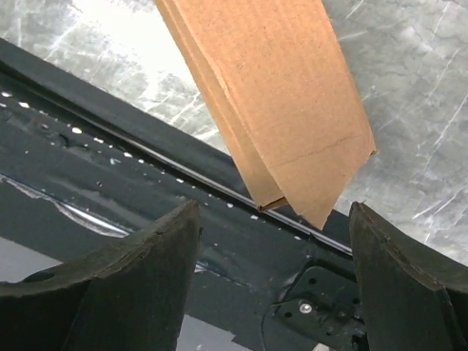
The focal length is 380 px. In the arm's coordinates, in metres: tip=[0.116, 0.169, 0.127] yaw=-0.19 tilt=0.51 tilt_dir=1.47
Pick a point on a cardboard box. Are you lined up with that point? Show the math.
Cardboard box: pixel (238, 1)
Going straight down, the gripper lands at: (278, 186)
Gap right in the picture ≈ -0.014 m
Gap up in the picture ≈ 0.078 m
Picture right, in the arm's axes = (cos(yaw), sin(yaw)) = (cos(-0.19), sin(-0.19)) = (0.982, -0.189)
Picture up, in the arm's axes = (-sin(yaw), cos(yaw)) = (0.189, 0.982)
Move = gap right × picture right + gap up × picture up = -0.014 × (0.982, -0.189) + 0.078 × (0.189, 0.982) = (0.001, 0.079) m
New position = tip + move = (0.116, 0.169) + (0.001, 0.079) = (0.117, 0.248) m
Length of the move = √(0.001² + 0.079²) = 0.079 m
Lined up (within 0.02 m)? 0.079 ≥ 0.02, so no
